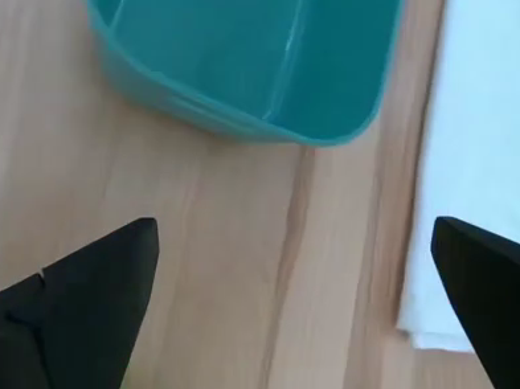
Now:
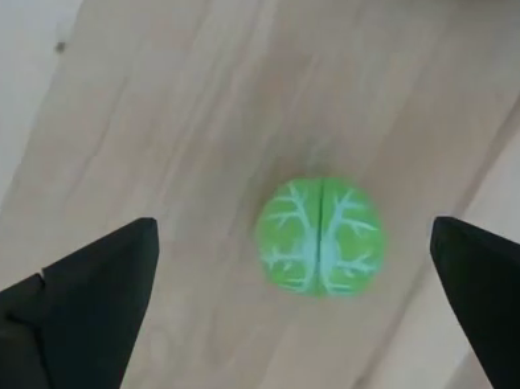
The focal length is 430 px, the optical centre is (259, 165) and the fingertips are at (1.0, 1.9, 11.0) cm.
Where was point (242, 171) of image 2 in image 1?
out of view
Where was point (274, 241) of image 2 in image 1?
out of view
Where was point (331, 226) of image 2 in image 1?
out of view
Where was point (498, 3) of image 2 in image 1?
[239, 158]
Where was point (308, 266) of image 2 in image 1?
out of view
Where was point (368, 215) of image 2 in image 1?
out of view
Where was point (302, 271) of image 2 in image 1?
out of view
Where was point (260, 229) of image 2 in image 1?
out of view
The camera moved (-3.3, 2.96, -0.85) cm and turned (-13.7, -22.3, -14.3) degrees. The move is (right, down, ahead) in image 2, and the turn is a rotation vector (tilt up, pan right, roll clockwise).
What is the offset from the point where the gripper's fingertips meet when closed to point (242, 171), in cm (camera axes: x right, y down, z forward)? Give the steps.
Match in image 1: out of view, so can't triangulate
Estimated depth ≈ 18.6 cm
Right of the camera = (x - centre x) × depth / focal length = (242 - 259) × 18.6 / 430 = -0.7 cm
Down from the camera = (y - centre y) × depth / focal length = (171 - 165) × 18.6 / 430 = 0.3 cm
From the fingertips = (right, down, depth) - fingertips = (-0.7, 0.3, 18.6) - (1.0, 1.9, 11.0) = (-1.7, -1.6, 7.6) cm
Is that point where the fingertips would close? no
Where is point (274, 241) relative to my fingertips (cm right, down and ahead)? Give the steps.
Match in image 1: out of view, so can't triangulate
Estimated depth ≈ 16.2 cm
Right of the camera = (x - centre x) × depth / focal length = (274 - 259) × 16.2 / 430 = 0.6 cm
Down from the camera = (y - centre y) × depth / focal length = (241 - 165) × 16.2 / 430 = 2.9 cm
From the fingertips = (right, down, depth) - fingertips = (0.6, 2.9, 16.2) - (1.0, 1.9, 11.0) = (-0.4, 1.0, 5.2) cm
Is that point where the fingertips would close? no
